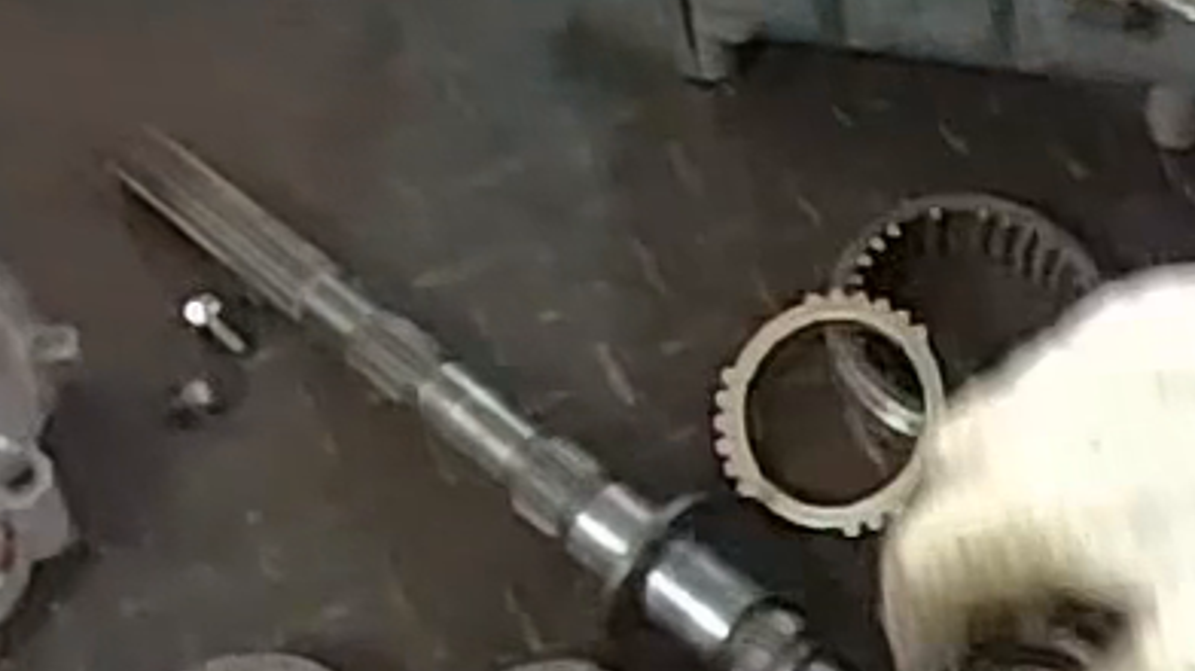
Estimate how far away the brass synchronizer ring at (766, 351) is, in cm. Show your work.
Opposite edges: (832, 289), (832, 534)
Actual size ~ 7.0 cm
Size in pixels = 534 - 289 = 245 px
Focal length ~ 1950 px
Distance from the camera = focal length * actual size / size in pixels = 1950 * 7.0 / 245 = 55.7 cm
